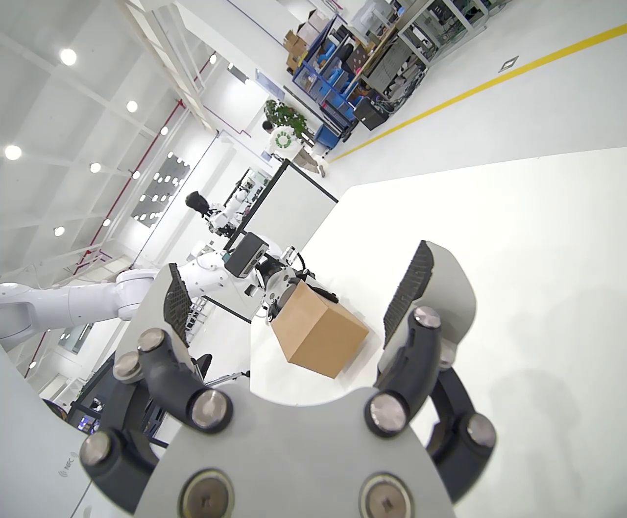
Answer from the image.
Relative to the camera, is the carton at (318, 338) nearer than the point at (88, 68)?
yes
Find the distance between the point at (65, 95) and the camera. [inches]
about 113 in
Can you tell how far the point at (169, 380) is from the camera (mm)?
about 60 mm
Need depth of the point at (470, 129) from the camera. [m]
about 1.60 m
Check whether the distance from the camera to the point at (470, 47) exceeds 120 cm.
yes
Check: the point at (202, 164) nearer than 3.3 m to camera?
no
